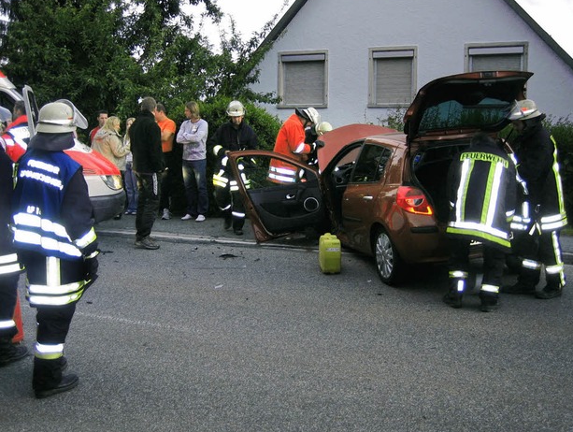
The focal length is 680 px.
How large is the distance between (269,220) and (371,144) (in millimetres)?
1759

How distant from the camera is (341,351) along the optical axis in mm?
5208

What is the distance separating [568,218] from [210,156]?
595cm

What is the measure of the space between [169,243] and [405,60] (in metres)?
12.2

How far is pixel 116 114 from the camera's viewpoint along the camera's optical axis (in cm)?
1534

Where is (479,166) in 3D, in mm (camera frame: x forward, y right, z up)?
(6145, 1738, 443)

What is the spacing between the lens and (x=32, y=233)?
424 cm

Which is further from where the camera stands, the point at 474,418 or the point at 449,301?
the point at 449,301

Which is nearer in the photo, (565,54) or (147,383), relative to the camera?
(147,383)

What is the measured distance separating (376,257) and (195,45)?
10749mm

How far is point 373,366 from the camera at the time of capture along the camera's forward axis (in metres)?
4.88

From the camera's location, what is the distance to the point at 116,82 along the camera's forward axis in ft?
50.9

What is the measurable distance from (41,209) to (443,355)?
3024 mm

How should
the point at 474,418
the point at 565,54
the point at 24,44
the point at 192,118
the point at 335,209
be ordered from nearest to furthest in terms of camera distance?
the point at 474,418 < the point at 335,209 < the point at 192,118 < the point at 24,44 < the point at 565,54

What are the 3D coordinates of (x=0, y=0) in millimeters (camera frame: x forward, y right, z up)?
(24033, -10128, 7629)

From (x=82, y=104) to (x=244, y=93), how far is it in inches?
153

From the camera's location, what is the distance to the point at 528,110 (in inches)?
256

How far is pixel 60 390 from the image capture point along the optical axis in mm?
4432

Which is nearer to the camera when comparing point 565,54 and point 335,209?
point 335,209

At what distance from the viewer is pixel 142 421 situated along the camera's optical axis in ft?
13.1

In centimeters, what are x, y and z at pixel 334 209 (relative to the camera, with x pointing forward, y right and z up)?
(882, 62, 8)

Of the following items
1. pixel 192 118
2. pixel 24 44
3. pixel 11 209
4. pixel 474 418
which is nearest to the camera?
pixel 474 418

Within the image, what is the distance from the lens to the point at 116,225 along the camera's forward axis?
37.0 ft
